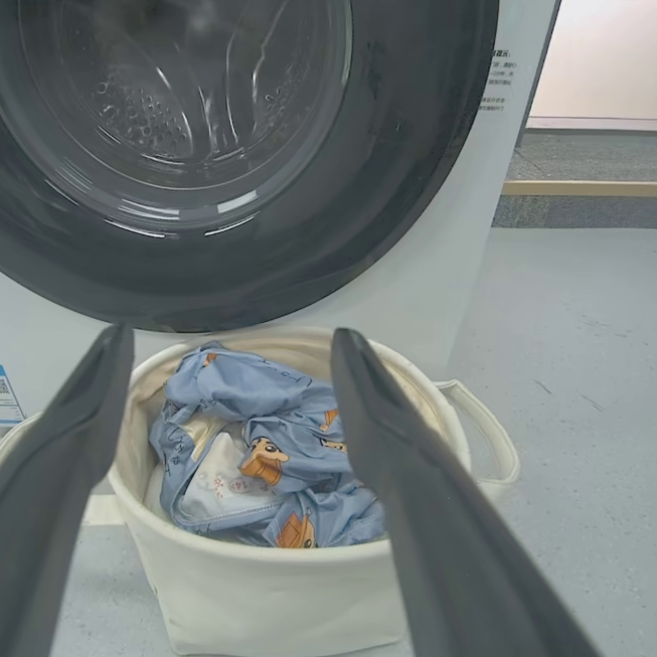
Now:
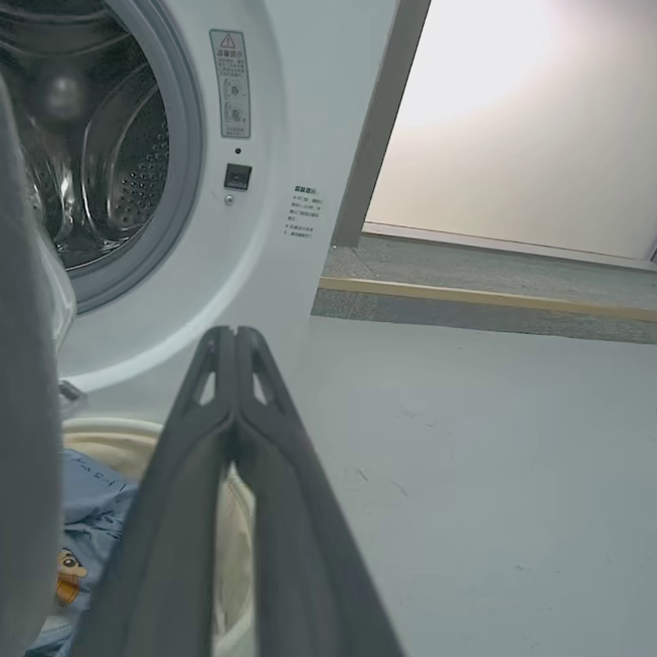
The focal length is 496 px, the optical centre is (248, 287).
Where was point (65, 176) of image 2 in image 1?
[208, 98]
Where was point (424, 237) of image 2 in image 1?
[602, 128]
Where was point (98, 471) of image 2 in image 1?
[283, 370]
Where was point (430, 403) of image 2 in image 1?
[621, 312]
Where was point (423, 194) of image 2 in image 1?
[594, 78]
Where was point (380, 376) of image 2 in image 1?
[558, 285]
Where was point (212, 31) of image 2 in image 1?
out of view
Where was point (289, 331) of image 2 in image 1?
[473, 224]
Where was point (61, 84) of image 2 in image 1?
out of view
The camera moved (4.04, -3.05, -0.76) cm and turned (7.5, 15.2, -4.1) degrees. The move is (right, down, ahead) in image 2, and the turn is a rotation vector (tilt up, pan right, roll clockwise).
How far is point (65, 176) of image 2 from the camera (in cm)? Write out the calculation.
Same point in image 1: (208, 98)
Lens distortion: small
Without the rotation = (208, 98) rotated by (-7.5, -15.2, 4.1) degrees = (86, 154)
Disparity in y = 154 - 176 = -22 px
Pixels from centre = 154 - 287 = -133 px
Depth = (focal length * move down - pixels from centre * move ahead) / disparity = (496 * (-3.05) - (-133) * (-0.76)) / (-22) = (-1512.8 - 101.08) / (-22) = -1613.88 / (-22) = 73.4 cm
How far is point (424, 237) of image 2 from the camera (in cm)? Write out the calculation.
Same point in image 1: (602, 128)
Lens distortion: too large to triangulate
Depth ≈ 161.4 cm
